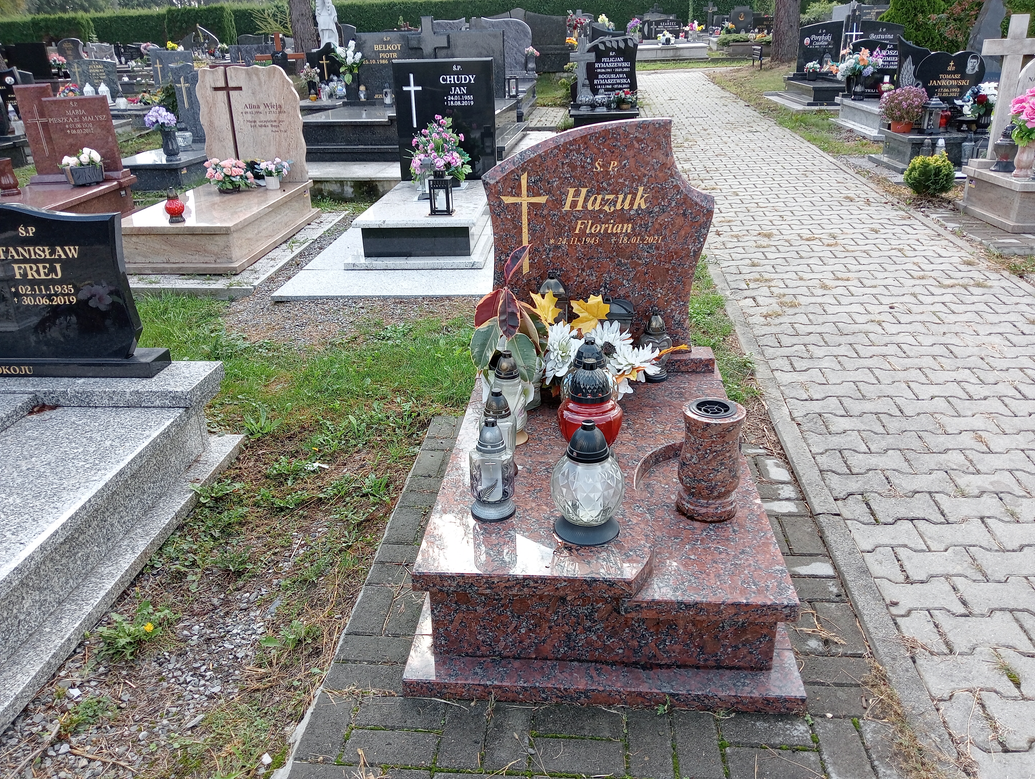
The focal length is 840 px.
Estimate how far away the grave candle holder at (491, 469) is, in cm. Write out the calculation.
Edges: (491, 417), (491, 521)
True span: about 25.4 cm
Span in pixels = 521 - 417 = 104 px
Depth = focal length * true span / span in pixels = 840 * 25.4 / 104 = 205.2 cm
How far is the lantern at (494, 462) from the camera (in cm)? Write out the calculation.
Edges: (491, 417), (491, 521)
True span: about 25.4 cm
Span in pixels = 521 - 417 = 104 px
Depth = focal length * true span / span in pixels = 840 * 25.4 / 104 = 205.2 cm
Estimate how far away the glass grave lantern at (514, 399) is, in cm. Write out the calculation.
Edges: (497, 362), (527, 438)
True span: about 23.1 cm
Span in pixels = sqrt((527 - 497)^2 + (438 - 362)^2) = 82 px
Depth = focal length * true span / span in pixels = 840 * 23.1 / 82 = 236.6 cm
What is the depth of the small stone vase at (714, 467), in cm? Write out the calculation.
Edges: (715, 397), (703, 521)
True span: about 31.1 cm
Span in pixels = sqrt((715 - 703)^2 + (521 - 397)^2) = 125 px
Depth = focal length * true span / span in pixels = 840 * 31.1 / 125 = 209.0 cm
